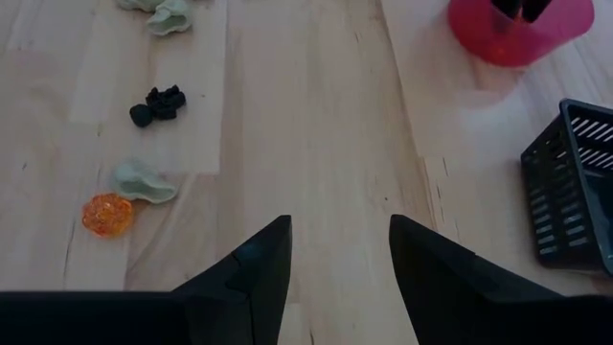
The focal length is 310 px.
Question: left or right of the jaws: the black slotted basket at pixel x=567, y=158
Answer in a sentence.
Answer: I'm going with right.

Question: please estimate depth for the black slotted basket
Use cm. Tell me briefly.
Answer: 18.9 cm from the camera.

